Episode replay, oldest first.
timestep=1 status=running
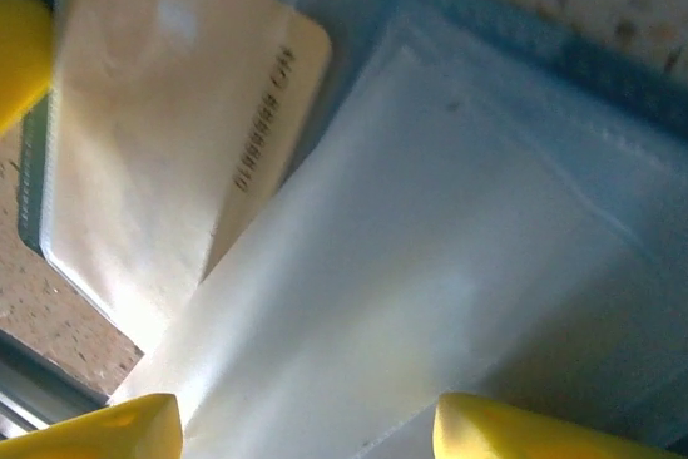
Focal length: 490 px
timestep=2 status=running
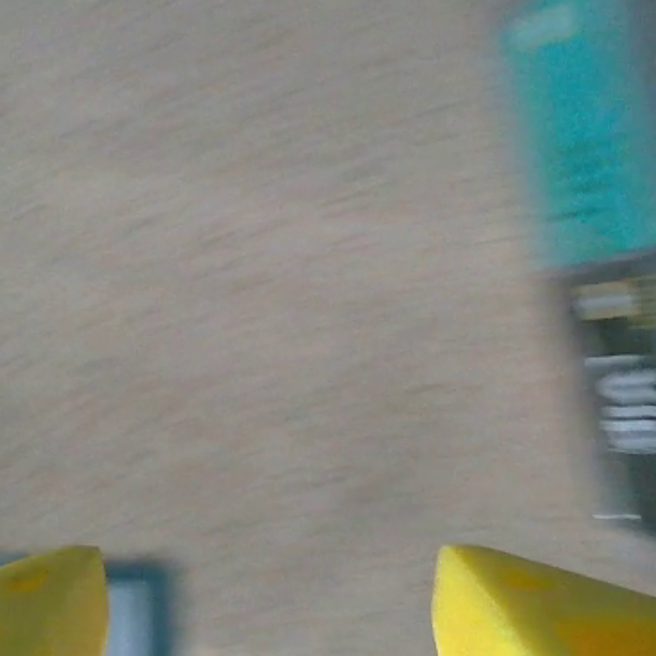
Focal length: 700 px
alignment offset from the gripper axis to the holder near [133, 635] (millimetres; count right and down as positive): -48, 147
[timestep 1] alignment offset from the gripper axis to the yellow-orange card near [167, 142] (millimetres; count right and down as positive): -27, -46
